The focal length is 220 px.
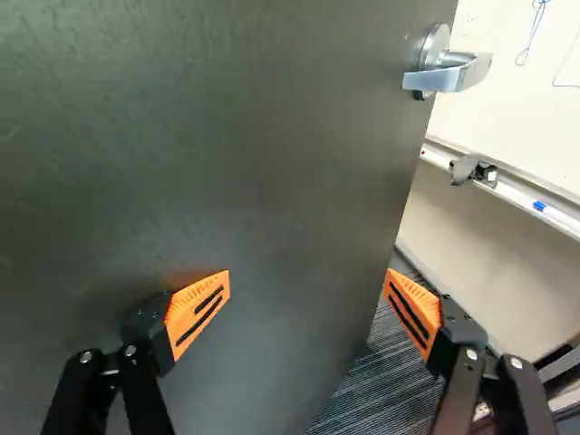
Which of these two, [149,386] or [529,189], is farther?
[529,189]

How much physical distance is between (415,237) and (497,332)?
0.530 metres

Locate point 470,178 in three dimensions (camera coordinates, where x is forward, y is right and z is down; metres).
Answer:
(0.648, 0.530, -0.148)

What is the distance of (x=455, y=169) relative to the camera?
0.659m

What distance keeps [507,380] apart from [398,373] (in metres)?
0.951

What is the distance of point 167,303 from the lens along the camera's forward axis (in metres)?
0.135

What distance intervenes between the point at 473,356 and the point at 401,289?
55 mm

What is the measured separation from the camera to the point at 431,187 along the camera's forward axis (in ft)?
3.383

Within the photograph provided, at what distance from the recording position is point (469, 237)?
894mm

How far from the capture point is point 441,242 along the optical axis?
1.036 meters

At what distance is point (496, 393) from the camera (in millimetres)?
97

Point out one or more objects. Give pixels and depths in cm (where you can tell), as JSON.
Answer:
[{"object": "tray rail", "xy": [517, 191], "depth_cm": 58.5}, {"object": "silver lever handle", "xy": [449, 72]}]

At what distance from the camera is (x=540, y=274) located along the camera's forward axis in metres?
0.683

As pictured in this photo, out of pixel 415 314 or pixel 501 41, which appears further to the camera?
pixel 501 41

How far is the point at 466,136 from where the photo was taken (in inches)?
27.55

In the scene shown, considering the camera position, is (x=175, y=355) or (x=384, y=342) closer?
(x=175, y=355)

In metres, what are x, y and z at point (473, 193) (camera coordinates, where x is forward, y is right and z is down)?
(0.842, 0.700, -0.131)

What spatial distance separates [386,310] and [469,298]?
14.27 inches
